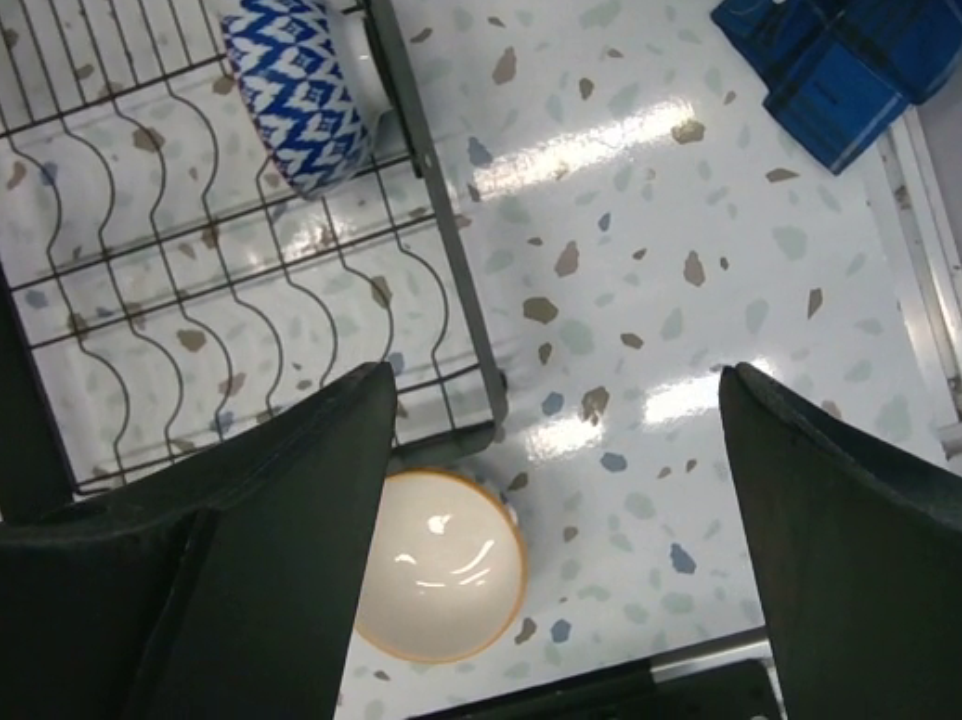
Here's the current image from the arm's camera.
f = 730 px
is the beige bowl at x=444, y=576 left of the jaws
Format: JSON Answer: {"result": true}
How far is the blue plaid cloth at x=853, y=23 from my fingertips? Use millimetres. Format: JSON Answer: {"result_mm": 313}
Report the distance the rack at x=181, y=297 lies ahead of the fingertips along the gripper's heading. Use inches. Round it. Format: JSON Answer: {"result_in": 8}
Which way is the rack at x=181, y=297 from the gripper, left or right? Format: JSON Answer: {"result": "left"}
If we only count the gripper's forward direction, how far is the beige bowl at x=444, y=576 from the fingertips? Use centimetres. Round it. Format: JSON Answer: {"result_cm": 7}
